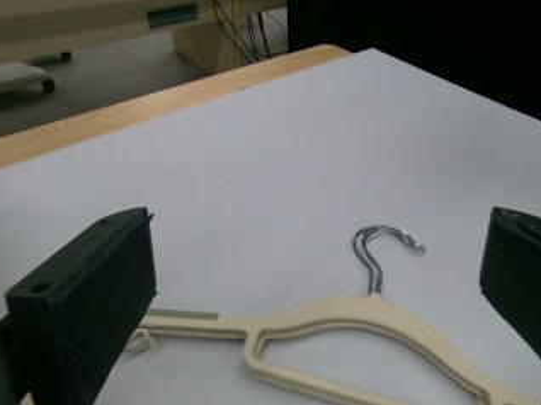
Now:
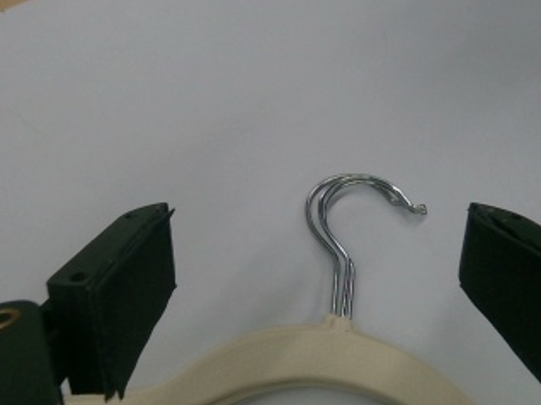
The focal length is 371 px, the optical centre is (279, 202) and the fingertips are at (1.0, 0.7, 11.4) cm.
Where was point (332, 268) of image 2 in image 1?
[368, 276]
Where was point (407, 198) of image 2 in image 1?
[414, 240]
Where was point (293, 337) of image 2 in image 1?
[347, 303]
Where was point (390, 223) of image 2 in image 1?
[403, 256]
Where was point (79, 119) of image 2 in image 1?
[213, 180]
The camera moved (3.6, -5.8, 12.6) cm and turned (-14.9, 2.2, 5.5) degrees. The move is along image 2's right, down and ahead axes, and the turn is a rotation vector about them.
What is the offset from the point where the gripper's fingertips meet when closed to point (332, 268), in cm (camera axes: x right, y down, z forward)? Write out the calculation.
Match in image 1: (368, 276)
Lens distortion: small
Corrected for the turn = (368, 276) rotated by (14.9, -2.2, -5.5) degrees = (354, 170)
Disparity in y = 170 - 268 = -98 px
Pixels from centre = 170 - 202 = -32 px
Depth = (focal length × move down - pixels from centre × move ahead) / disparity = (371 × (-5.8) - (-32) × 12.6) / (-98) = (-2151.8 - (-403.2)) / (-98) = -1748.6 / (-98) = 17.8 cm
Right of the camera = (x - centre x) × depth / focal length = (332 - 279) × 17.8 / 371 = 2.5 cm
Down from the camera = (y - centre y) × depth / focal length = (268 - 202) × 17.8 / 371 = 3.2 cm
From the fingertips = (right, down, depth) - fingertips = (2.5, 3.2, 17.8) - (1.0, 0.7, 11.4) = (1.5, 2.5, 6.4) cm
Is that point where the fingertips would close? no
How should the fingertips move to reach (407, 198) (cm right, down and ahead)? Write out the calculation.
Match in image 1: (414, 240)
Lens distortion: small
Corrected for the turn = (414, 240) rotated by (14.9, -2.2, -5.5) degrees = (398, 131)
Disparity in y = 131 - 198 = -67 px
Pixels from centre = 131 - 202 = -71 px
Depth = (focal length × move down - pixels from centre × move ahead) / disparity = (371 × (-5.8) - (-71) × 12.6) / (-67) = (-2151.8 - (-894.6)) / (-67) = -1257.2 / (-67) = 18.8 cm
Right of the camera = (x - centre x) × depth / focal length = (407 - 279) × 18.8 / 371 = 6.5 cm
Down from the camera = (y - centre y) × depth / focal length = (198 - 202) × 18.8 / 371 = -0.2 cm
From the fingertips = (right, down, depth) - fingertips = (6.5, -0.2, 18.8) - (1.0, 0.7, 11.4) = (5.5, -0.9, 7.4) cm
Is that point where the fingertips would close? no
